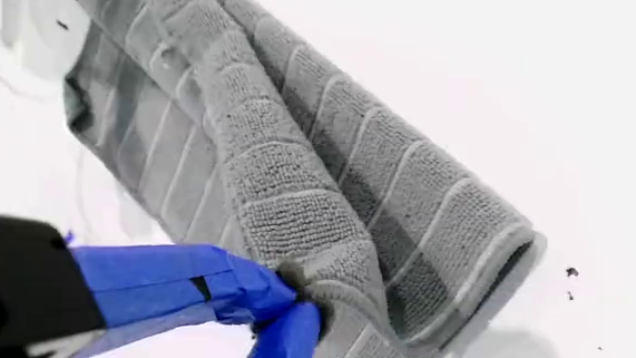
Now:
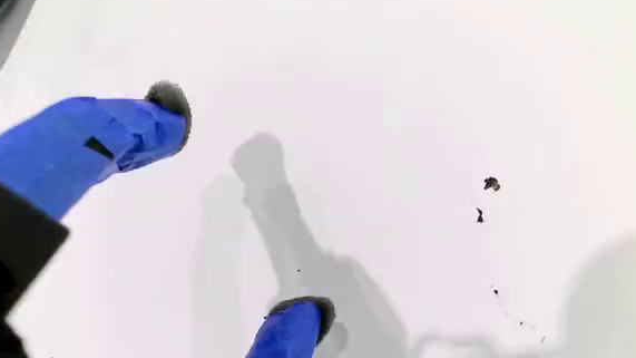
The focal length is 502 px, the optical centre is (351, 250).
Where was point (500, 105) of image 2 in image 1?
[558, 218]
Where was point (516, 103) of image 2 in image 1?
[569, 214]
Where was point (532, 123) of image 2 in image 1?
[585, 226]
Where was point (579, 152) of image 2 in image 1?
[626, 240]
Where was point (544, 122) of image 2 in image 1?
[593, 224]
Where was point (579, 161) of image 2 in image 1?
[628, 246]
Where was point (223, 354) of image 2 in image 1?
out of view
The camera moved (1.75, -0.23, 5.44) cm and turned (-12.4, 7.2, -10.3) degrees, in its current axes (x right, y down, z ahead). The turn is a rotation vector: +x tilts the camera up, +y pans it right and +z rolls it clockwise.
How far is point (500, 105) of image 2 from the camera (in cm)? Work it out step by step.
Match in image 1: (558, 218)
Lens distortion: small
With the camera's turn undone = (558, 218) rotated by (12.4, -7.2, 10.3) degrees = (504, 142)
Disparity in y = 142 - 105 = 37 px
Pixels from centre = 142 - 250 = -108 px
Depth = (focal length · move down - pixels from centre · move ahead) / disparity = (502 · (-0.23) - (-108) · 5.44) / 37 = (-115.46 - (-587.52)) / 37 = 472.06 / 37 = 12.8 cm
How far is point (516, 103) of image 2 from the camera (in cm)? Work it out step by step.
Match in image 1: (569, 214)
Lens distortion: small
With the camera's turn undone = (569, 214) rotated by (12.4, -7.2, 10.3) degrees = (516, 140)
Disparity in y = 140 - 103 = 37 px
Pixels from centre = 140 - 250 = -110 px
Depth = (focal length · move down - pixels from centre · move ahead) / disparity = (502 · (-0.23) - (-110) · 5.44) / 37 = (-115.46 - (-598.4)) / 37 = 482.94 / 37 = 13.1 cm
